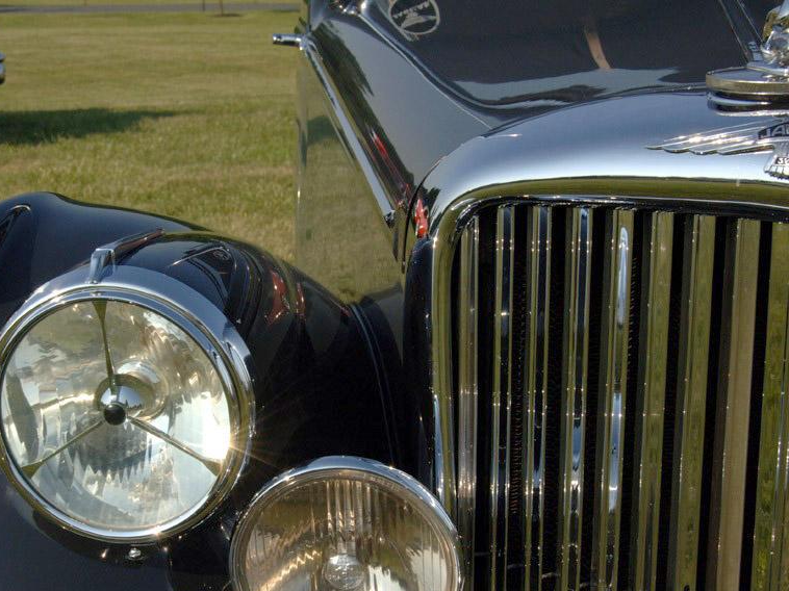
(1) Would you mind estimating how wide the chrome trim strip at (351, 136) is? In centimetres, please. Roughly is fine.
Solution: It measures about 2 centimetres.
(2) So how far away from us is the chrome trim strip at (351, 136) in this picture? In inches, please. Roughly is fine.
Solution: I'd say 88 inches.
